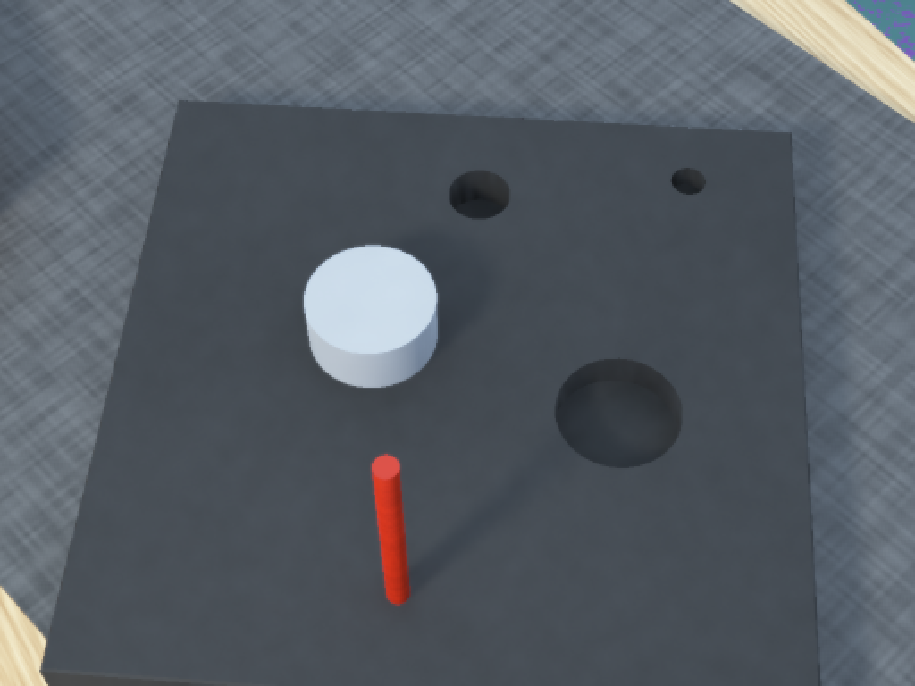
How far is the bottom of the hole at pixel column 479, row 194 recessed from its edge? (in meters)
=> 0.010 m
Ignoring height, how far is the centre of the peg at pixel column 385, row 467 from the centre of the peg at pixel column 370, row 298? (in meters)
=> 0.060 m
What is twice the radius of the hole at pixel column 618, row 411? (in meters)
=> 0.026 m
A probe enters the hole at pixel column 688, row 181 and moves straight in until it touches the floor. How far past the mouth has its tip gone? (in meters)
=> 0.006 m
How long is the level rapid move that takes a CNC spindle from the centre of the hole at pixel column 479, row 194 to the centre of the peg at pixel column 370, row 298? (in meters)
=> 0.044 m
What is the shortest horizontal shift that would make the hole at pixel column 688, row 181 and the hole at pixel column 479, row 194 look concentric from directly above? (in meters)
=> 0.047 m
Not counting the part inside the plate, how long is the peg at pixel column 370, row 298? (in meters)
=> 0.013 m
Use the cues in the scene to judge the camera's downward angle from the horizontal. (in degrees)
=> 56°
